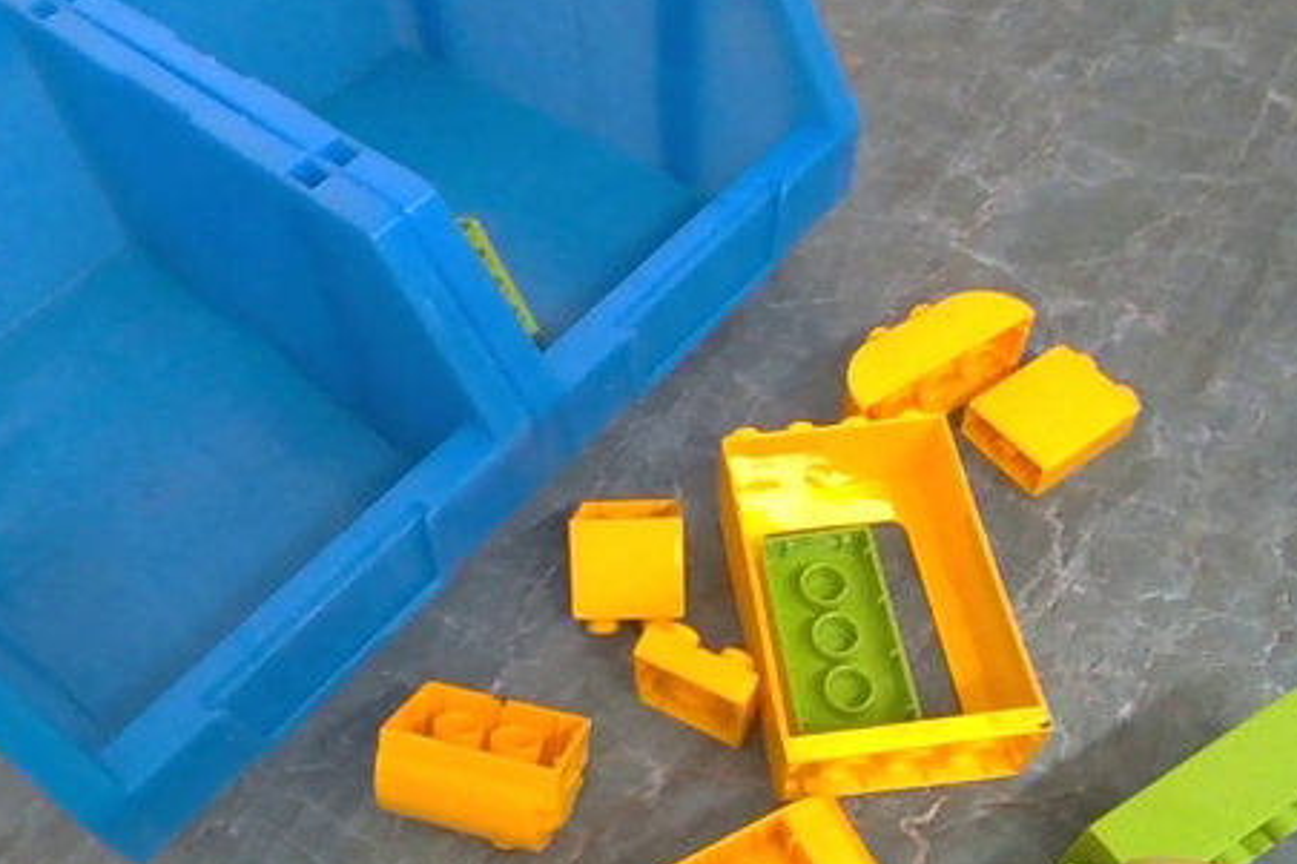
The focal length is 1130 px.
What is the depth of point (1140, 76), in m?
0.43
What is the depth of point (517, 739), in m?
0.30
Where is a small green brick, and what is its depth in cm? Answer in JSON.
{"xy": [1241, 796], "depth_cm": 25.3}
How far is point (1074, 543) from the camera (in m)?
0.33
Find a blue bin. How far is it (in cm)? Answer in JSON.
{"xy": [87, 317], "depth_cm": 42.9}
